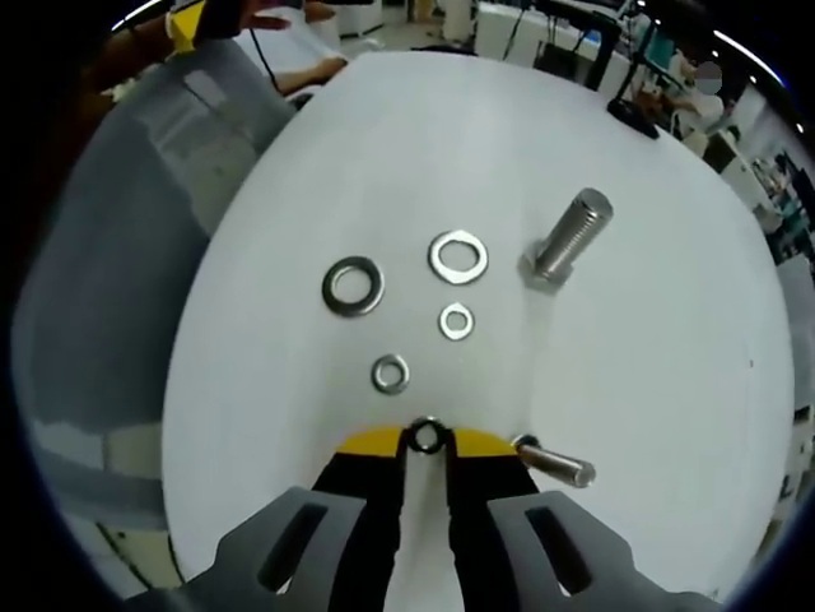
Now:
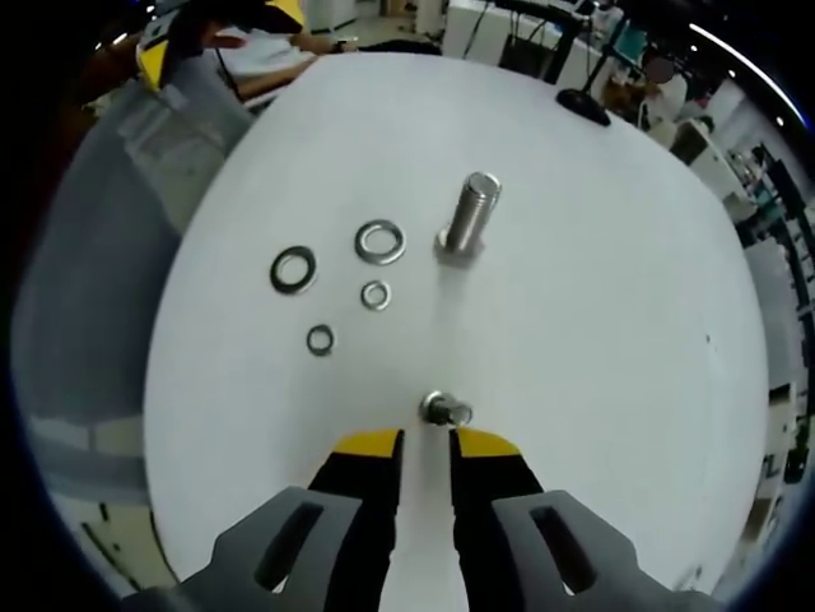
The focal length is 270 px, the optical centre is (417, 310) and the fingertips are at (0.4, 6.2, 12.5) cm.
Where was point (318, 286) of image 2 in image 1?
[384, 305]
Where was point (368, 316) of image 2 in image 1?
[448, 346]
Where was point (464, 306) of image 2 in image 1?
[548, 333]
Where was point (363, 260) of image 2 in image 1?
[437, 278]
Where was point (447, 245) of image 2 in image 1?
[536, 266]
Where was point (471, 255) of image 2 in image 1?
[561, 278]
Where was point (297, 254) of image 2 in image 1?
[356, 266]
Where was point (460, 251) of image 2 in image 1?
[549, 274]
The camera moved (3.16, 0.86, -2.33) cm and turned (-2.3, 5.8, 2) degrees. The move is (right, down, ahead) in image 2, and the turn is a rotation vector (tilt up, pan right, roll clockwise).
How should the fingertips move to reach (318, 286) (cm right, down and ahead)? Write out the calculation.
Match in image 1: (384, 305)
Lens distortion: too large to triangulate
Depth by eye ≈ 16.5 cm
Right of the camera ≈ -6.3 cm
Down from the camera ≈ -1.6 cm
From the fingertips = (right, down, depth) - fingertips = (-6.3, -1.6, 16.5) - (0.4, 6.2, 12.5) = (-6.7, -7.8, 4.0) cm
Between the fingers? no
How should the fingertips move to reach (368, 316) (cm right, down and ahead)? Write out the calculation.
Match in image 1: (448, 346)
Lens distortion: small
Without the rotation = (448, 346) rotated by (2.3, -5.8, -2) degrees = (421, 334)
Shift in x = 421 - 368 = 53 px
Pixels from centre = 421 - 417 = 4 px
Depth = (focal length * move right - pixels from centre * move ahead) / shift = (270 * 3.16 - 4 * (-2.33)) / 53 = (853.2 - (-9.32)) / 53 = 862.52 / 53 = 16.3 cm
Right of the camera = (x - centre x) * depth / focal length = (368 - 417) * 16.3 / 270 = -3.0 cm
Down from the camera = (y - centre y) * depth / focal length = (316 - 310) * 16.3 / 270 = 0.4 cm
From the fingertips = (right, down, depth) - fingertips = (-3.0, 0.4, 16.3) - (0.4, 6.2, 12.5) = (-3.4, -5.8, 3.8) cm
Between the fingers? no
